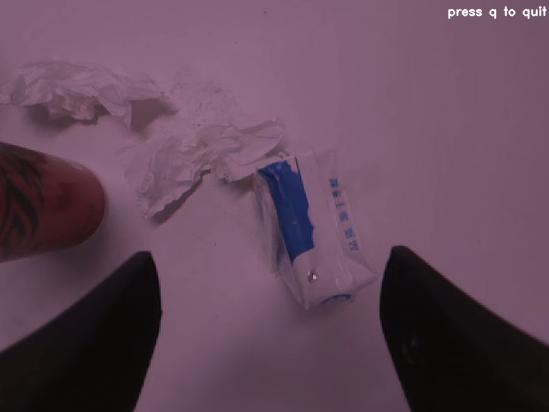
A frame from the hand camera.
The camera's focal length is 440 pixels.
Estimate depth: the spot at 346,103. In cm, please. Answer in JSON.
{"estimate_cm": 29.5}

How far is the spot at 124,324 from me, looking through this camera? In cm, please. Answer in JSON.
{"estimate_cm": 9.7}

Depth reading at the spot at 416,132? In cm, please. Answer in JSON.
{"estimate_cm": 29.8}

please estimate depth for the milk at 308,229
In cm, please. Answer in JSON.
{"estimate_cm": 18.8}

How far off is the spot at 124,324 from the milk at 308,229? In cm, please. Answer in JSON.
{"estimate_cm": 10.4}

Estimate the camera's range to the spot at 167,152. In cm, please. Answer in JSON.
{"estimate_cm": 26.5}

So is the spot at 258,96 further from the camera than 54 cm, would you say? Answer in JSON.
{"estimate": false}

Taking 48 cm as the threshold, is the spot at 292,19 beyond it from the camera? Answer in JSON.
{"estimate": false}

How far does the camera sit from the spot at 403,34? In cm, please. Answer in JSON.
{"estimate_cm": 29.8}

